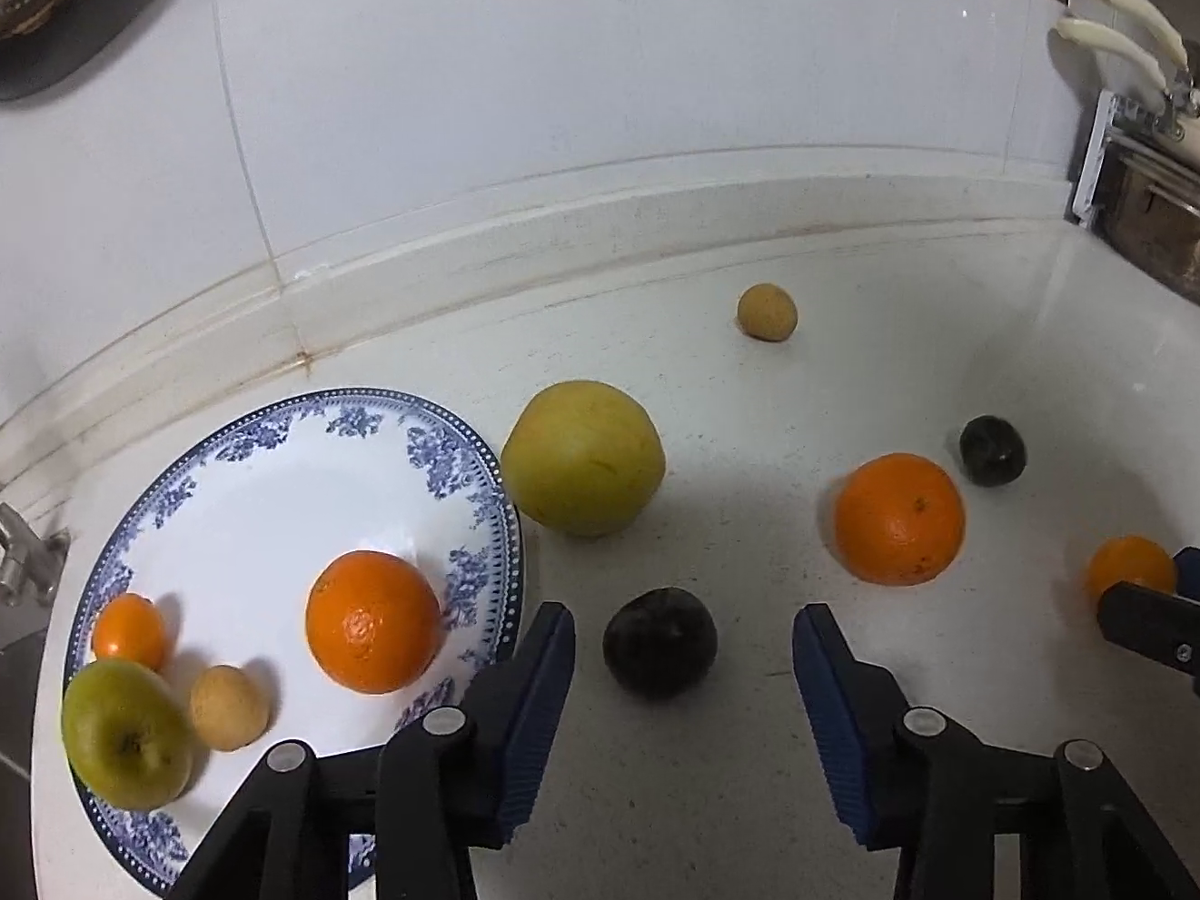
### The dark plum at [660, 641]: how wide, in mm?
30 mm

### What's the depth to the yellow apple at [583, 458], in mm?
153 mm

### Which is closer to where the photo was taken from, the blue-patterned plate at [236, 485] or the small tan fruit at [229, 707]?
The small tan fruit

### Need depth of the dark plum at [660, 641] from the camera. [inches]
5.2 in

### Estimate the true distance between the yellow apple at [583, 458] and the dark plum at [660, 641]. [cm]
5.5 cm

